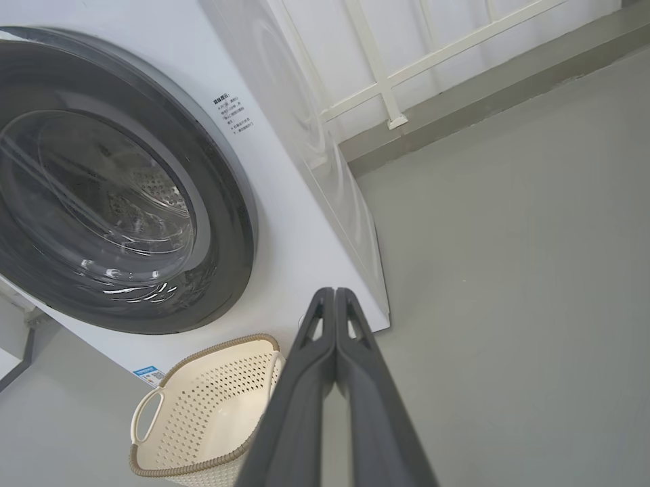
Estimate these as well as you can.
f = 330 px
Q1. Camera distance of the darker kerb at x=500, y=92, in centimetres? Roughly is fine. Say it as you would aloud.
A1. ninety-eight centimetres

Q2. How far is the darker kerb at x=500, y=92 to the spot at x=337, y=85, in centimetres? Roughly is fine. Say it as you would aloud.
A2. forty-nine centimetres

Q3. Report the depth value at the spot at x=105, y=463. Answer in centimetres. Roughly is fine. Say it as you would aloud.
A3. seventy-two centimetres

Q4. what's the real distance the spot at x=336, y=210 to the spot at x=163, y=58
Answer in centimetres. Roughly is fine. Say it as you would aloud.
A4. thirty centimetres

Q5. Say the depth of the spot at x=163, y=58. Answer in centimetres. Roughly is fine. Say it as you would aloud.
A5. thirty-five centimetres

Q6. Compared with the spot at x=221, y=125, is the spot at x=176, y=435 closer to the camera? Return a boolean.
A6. false

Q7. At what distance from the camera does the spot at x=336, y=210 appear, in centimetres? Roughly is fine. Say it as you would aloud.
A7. fifty-two centimetres

